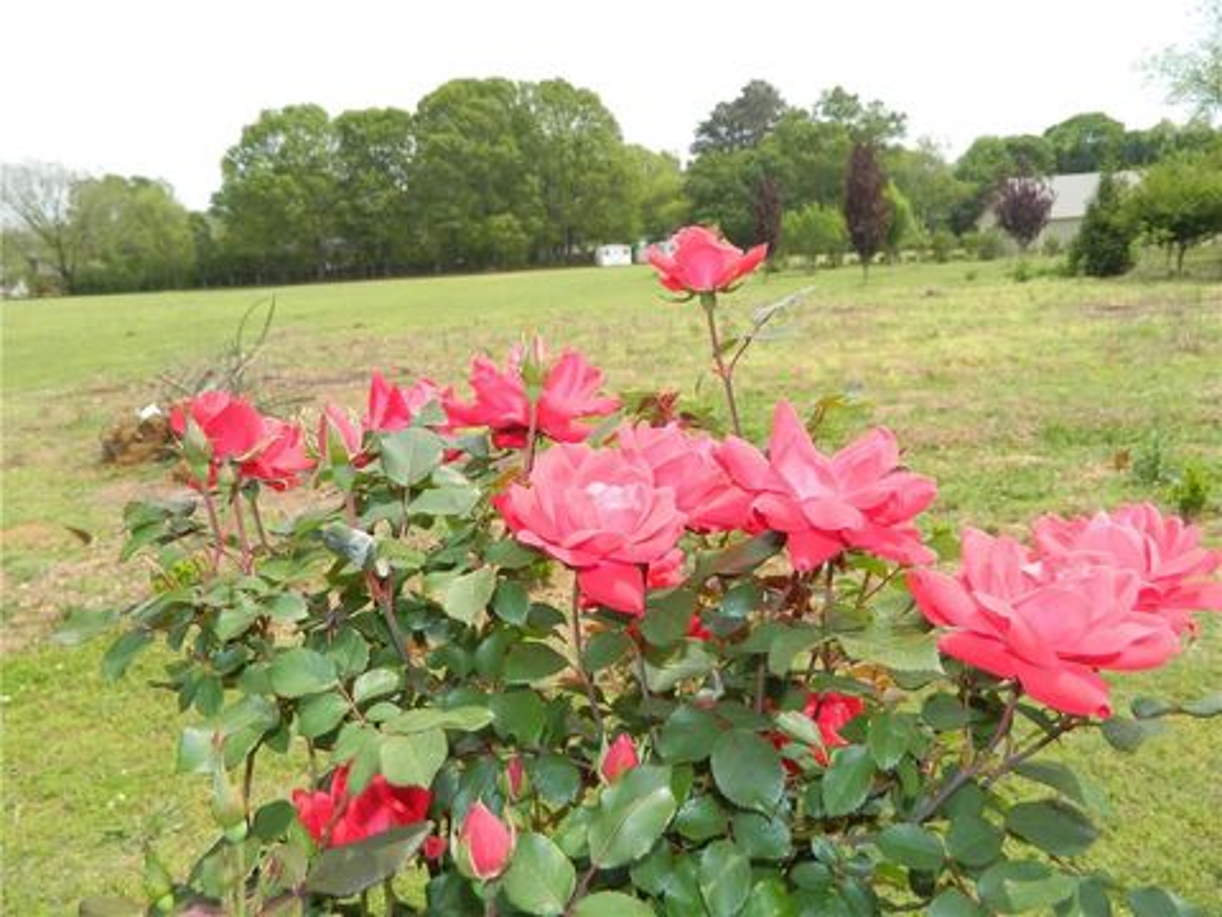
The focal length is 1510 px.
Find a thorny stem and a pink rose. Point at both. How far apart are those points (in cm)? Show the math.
Thorny stem: pixel (581, 663), depth ~ 48.0 cm
Pink rose: pixel (1042, 622), depth ~ 47.3 cm
Gap across the image ~ 14.5 cm
Depth gap = 48.0 - 47.3 = 0.7 cm
Distance = sqrt(gap across the image**2 + depth gap**2) = sqrt(14.5**2 + 0.7**2) = 14.5 cm
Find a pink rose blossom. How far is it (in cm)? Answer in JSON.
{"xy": [831, 495], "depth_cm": 47.6}
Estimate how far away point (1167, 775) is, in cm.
55.6
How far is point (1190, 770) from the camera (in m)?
0.556
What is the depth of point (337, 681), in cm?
47.9
